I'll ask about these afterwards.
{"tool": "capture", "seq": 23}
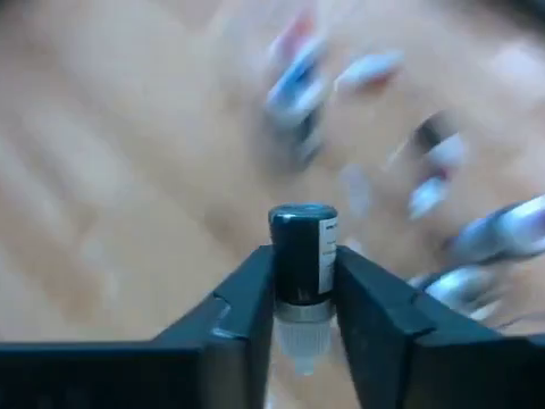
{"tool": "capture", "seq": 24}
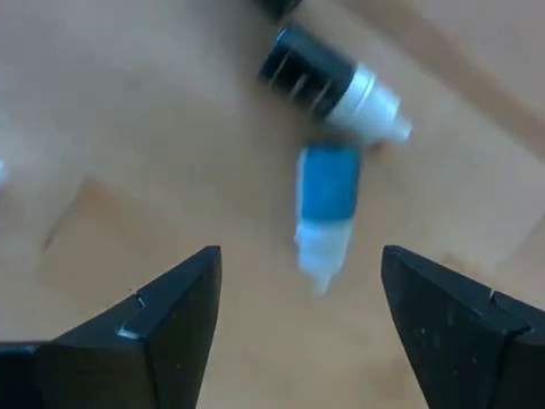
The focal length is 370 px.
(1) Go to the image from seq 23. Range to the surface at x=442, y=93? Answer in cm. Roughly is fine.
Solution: 33 cm
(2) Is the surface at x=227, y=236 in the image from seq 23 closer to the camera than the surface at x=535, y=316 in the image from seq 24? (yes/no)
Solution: no
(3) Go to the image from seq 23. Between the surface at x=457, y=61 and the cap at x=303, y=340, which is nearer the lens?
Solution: the cap at x=303, y=340
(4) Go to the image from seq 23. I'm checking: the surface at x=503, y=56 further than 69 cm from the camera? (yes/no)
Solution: no
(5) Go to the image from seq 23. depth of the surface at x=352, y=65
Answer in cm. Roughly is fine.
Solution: 35 cm
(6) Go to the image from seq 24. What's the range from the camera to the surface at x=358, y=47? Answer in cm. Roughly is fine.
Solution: 12 cm
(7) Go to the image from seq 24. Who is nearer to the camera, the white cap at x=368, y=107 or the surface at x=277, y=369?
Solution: the white cap at x=368, y=107
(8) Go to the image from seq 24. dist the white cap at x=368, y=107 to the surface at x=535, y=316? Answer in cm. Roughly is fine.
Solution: 7 cm
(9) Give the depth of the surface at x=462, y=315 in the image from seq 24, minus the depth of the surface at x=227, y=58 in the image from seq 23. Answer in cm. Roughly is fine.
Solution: -29 cm
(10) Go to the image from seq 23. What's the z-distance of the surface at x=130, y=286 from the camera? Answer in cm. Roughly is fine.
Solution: 30 cm
